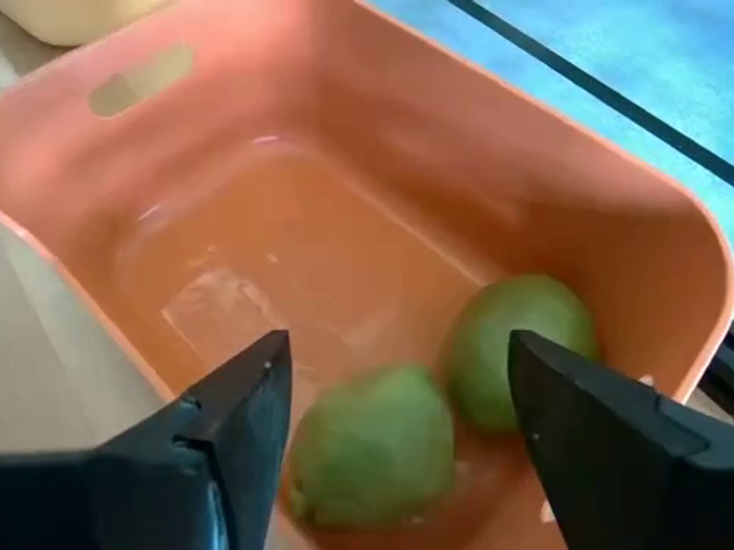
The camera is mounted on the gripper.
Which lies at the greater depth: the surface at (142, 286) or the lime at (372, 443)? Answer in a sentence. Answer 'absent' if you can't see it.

When the surface at (142, 286) and the lime at (372, 443) are compared by camera distance, the farther is the surface at (142, 286).

